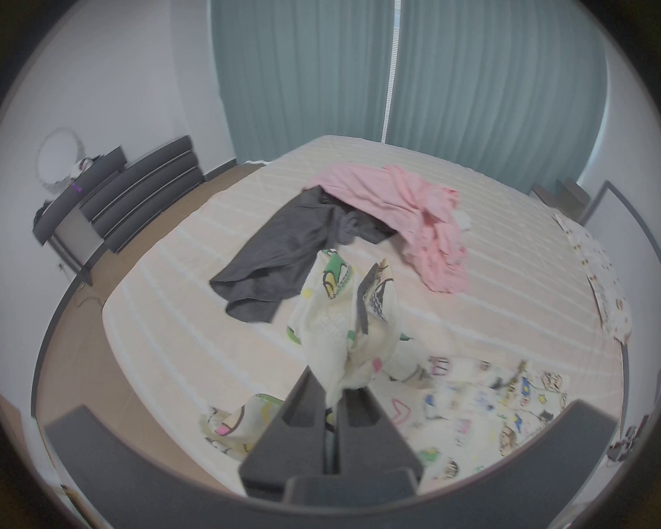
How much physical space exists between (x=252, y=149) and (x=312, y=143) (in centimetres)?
118.2

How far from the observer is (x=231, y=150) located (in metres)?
1.70

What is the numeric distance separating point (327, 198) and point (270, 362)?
1.126 ft

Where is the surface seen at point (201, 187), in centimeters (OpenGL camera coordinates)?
(-133.1, 79.9, -152.3)

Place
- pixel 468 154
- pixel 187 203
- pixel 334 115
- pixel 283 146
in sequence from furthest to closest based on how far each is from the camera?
1. pixel 283 146
2. pixel 187 203
3. pixel 334 115
4. pixel 468 154

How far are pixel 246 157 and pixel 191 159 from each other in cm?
63.0

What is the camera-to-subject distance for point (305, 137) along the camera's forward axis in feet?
4.52

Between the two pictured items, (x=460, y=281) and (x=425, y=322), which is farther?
(x=460, y=281)

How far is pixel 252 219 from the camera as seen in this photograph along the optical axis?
0.45m

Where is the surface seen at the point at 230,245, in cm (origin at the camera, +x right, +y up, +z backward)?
(-23.9, 4.7, -39.4)

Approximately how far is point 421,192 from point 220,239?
0.47m

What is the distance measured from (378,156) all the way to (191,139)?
1800 millimetres

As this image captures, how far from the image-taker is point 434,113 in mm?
866

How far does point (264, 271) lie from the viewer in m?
0.32

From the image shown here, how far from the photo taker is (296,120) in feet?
4.20

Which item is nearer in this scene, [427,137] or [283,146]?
[427,137]

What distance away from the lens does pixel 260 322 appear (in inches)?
11.07

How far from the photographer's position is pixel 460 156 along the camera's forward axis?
990 millimetres

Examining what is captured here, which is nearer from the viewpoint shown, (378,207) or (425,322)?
(425,322)

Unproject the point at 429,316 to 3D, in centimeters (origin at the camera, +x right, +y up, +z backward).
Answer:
(17.7, -9.2, -28.6)

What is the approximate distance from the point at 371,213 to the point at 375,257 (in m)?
0.10

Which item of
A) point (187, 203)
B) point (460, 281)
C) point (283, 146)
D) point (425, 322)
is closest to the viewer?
point (425, 322)

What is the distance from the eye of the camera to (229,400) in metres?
0.20
